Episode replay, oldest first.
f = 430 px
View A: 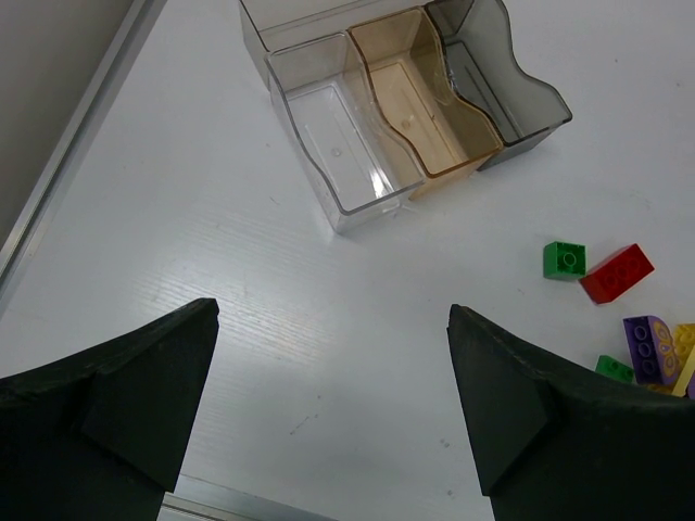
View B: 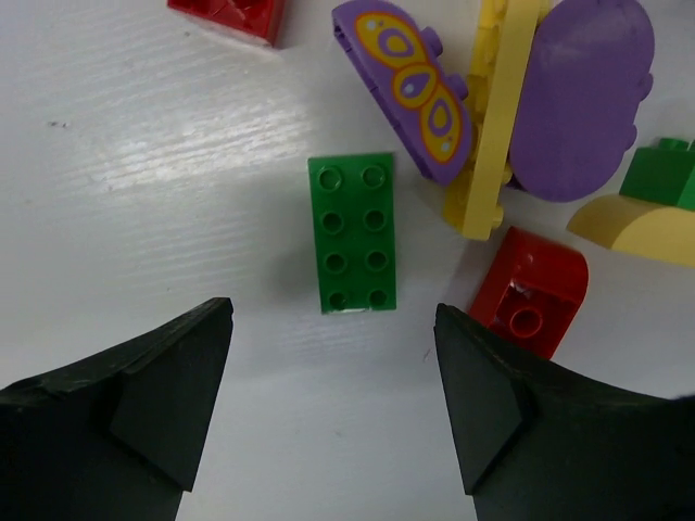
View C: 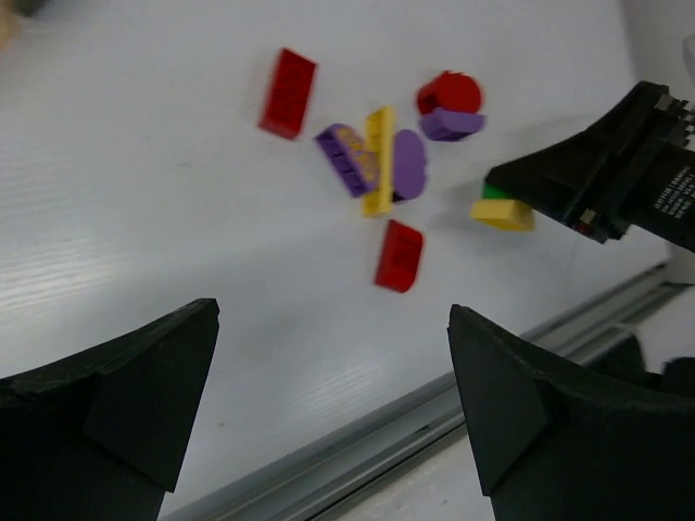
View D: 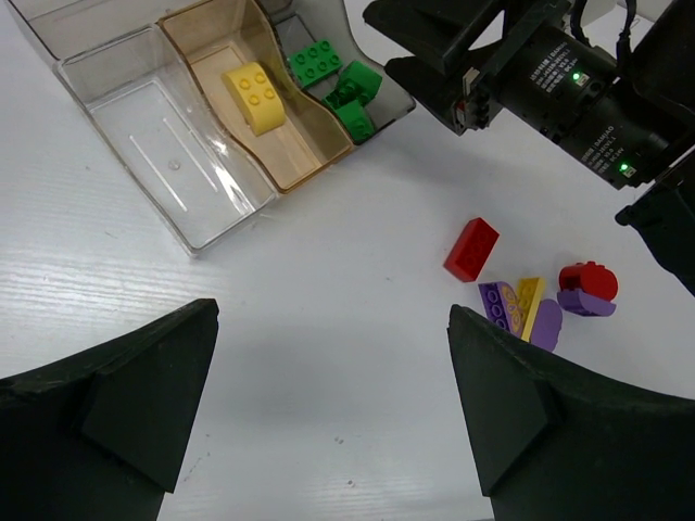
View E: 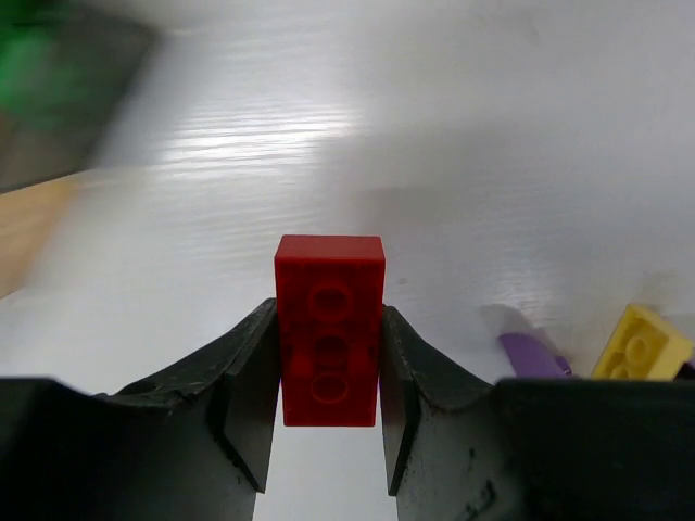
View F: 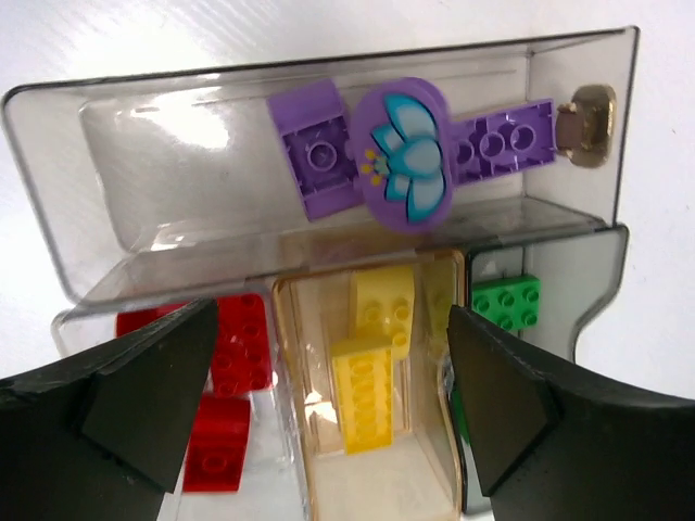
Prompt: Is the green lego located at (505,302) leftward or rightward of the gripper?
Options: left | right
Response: right

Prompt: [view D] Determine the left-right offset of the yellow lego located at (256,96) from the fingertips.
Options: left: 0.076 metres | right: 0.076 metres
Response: left: 0.076 metres

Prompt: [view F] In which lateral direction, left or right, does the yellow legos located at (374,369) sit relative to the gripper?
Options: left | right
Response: right

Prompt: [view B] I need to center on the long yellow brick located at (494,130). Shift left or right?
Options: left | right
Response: right

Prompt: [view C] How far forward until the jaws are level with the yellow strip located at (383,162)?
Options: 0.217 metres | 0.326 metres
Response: 0.217 metres

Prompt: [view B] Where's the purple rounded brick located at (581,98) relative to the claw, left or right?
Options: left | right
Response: right

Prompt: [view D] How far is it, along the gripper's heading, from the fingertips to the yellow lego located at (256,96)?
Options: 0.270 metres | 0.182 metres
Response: 0.270 metres

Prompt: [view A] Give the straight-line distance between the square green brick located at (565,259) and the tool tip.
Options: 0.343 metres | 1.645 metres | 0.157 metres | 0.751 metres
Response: 0.343 metres

